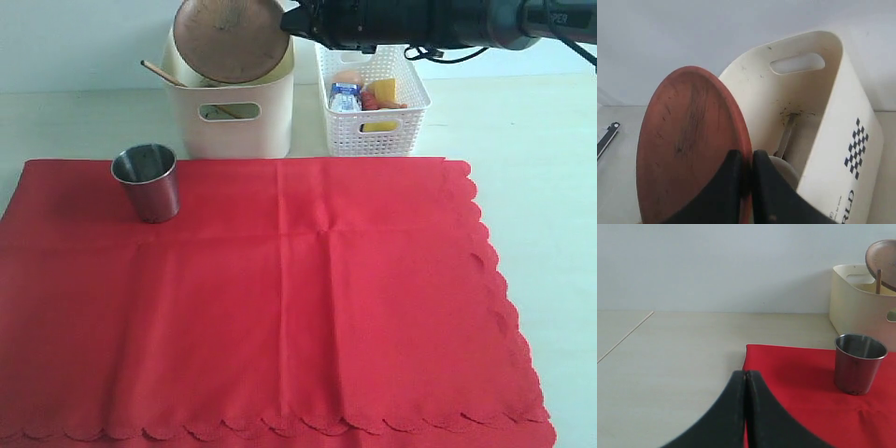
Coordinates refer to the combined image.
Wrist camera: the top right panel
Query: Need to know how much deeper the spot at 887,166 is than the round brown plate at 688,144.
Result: 9.1 centimeters.
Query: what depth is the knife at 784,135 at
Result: 36.5 centimeters.
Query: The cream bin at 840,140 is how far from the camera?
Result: 18.3 centimeters.
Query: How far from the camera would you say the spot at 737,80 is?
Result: 33.4 centimeters.
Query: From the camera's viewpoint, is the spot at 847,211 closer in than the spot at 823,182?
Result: No.
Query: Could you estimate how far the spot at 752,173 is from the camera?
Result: 10.6 centimeters.
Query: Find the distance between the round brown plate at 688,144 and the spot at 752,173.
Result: 6.7 centimeters.
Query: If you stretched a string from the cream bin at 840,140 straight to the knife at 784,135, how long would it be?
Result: 18.4 centimeters.
